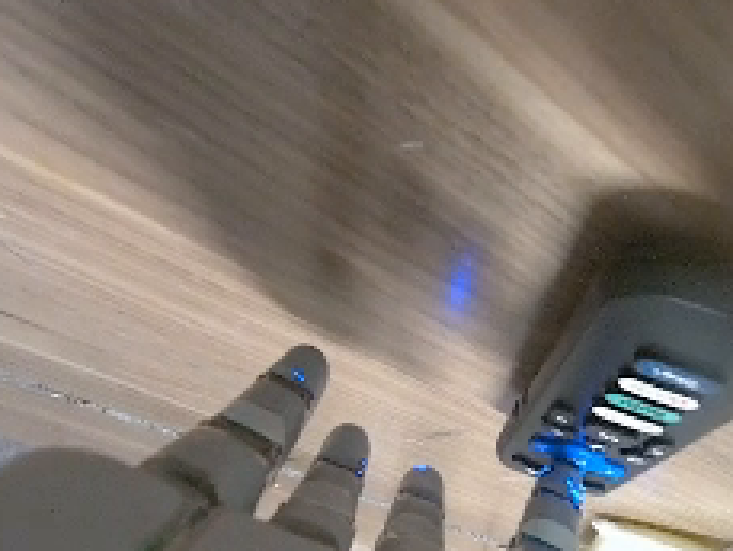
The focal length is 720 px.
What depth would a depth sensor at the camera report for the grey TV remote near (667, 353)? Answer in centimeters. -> 12
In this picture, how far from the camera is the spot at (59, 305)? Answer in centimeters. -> 27
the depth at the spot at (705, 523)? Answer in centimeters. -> 31
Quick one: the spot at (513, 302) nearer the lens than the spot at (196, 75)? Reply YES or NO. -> NO
